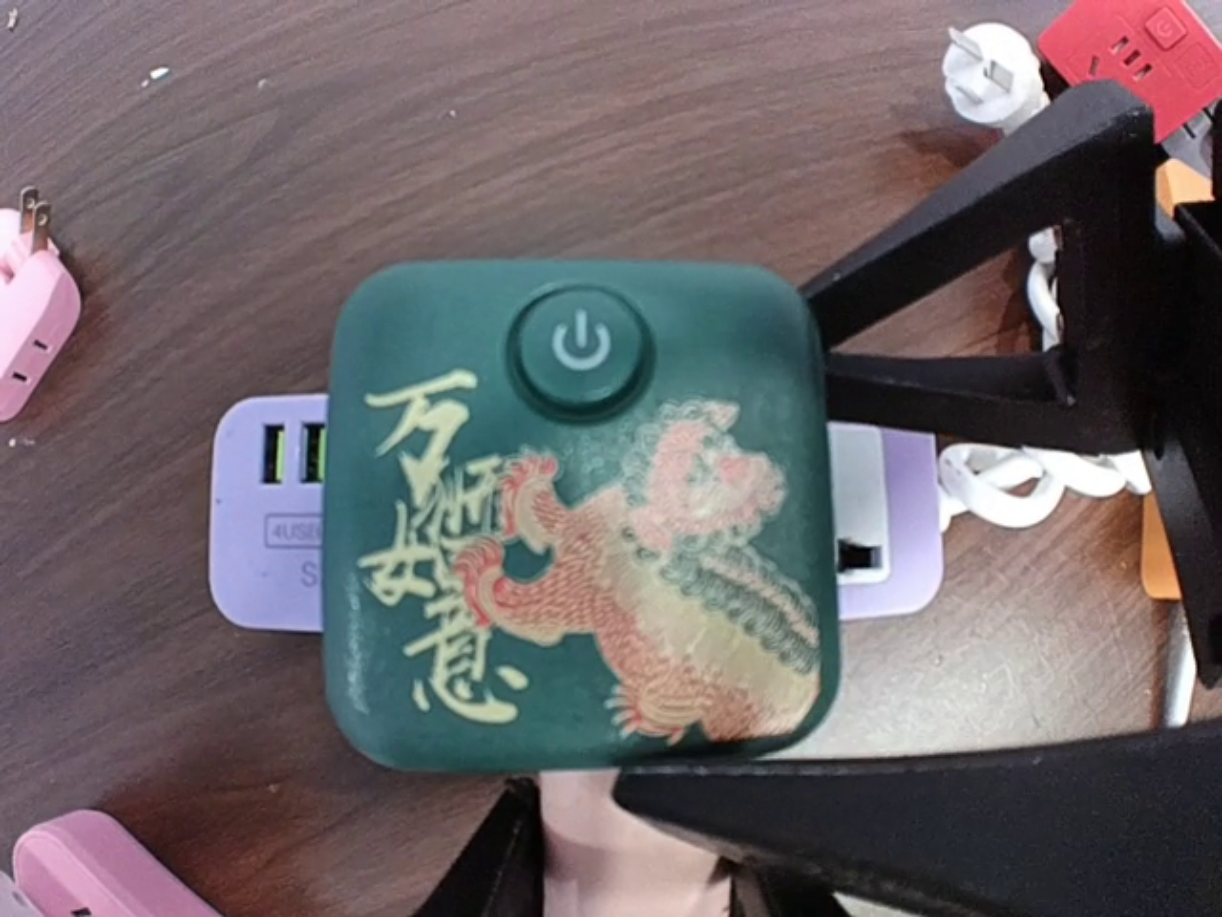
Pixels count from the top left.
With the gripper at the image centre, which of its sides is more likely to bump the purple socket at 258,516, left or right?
Left
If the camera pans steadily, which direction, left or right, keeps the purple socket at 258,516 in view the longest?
Left
